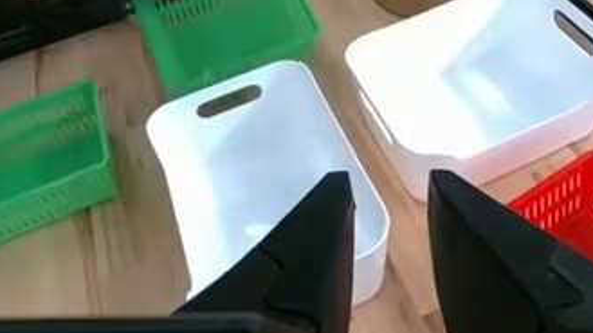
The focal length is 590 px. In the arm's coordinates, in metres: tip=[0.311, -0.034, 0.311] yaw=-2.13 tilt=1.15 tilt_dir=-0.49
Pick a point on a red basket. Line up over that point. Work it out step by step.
Red basket: pixel (590, 204)
Where the gripper would land: below the image
Error right in the image ~ 0.136 m
Error up in the image ~ 0.194 m
Image right, in the arm's axes = (cos(yaw), sin(yaw)) = (cos(-2.13), sin(-2.13)) = (-0.531, -0.848)
Image up, in the arm's axes = (-sin(yaw), cos(yaw)) = (0.848, -0.531)
Move = error right * image right + error up * image up = 0.136 * (-0.531, -0.848) + 0.194 * (0.848, -0.531) = (0.092, -0.218) m
New position = tip + move = (0.311, -0.034) + (0.092, -0.218) = (0.403, -0.252) m
Length of the move = sqrt(0.092**2 + (-0.218)**2) = 0.237 m
Lined up already (within 0.02 m)? 0.237 >= 0.02, so no
